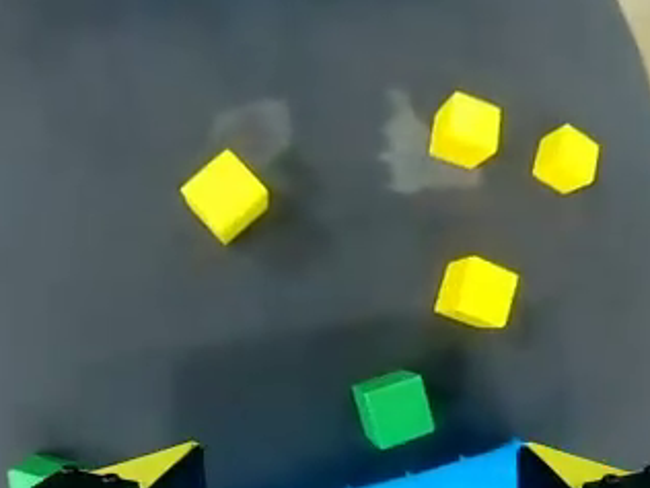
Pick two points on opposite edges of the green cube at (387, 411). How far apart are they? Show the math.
Real span ≈ 3.4 cm
Edge pixels: (360, 419), (428, 400)
Apparent span = sqrt((428 - 360)^2 + (419 - 400)^2) = 71 px
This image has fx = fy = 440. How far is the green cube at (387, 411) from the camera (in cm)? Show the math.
Depth = focal length * real span / apparent span = 440 * 3.4 / 71 = 21.1 cm
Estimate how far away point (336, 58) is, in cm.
23.3
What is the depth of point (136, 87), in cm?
20.4
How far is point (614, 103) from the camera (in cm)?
28.7
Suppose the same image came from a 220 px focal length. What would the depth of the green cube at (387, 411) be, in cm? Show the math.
Depth = focal length * real span / apparent span = 220 * 3.4 / 71 = 10.5 cm
